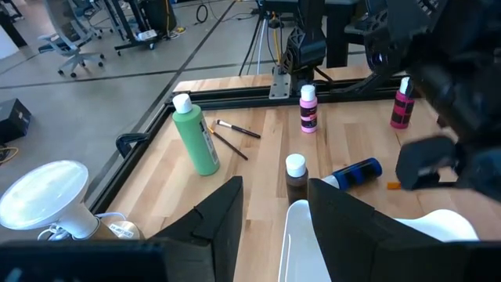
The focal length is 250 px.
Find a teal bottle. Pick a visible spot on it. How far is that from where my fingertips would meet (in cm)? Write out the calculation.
Where the fingertips would meet: pixel (276, 187), depth ≈ 11.0 cm
Teal bottle: pixel (189, 118), depth ≈ 41.3 cm
Forward = object depth - fingertip depth = 41.3 - 11.0 = 30.3 cm
Right of the fingertips ≈ -11.4 cm
Down from the fingertips ≈ -5.9 cm
Total distance = sqrt(forward^2 + right^2 + down^2) = sqrt(30.3^2 + (-11.4)^2 + (-5.9)^2) = 32.9 cm
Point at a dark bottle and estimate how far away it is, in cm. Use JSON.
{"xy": [296, 171], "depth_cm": 35.0}
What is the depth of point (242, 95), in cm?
68.4
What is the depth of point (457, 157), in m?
0.216
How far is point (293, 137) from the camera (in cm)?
53.8
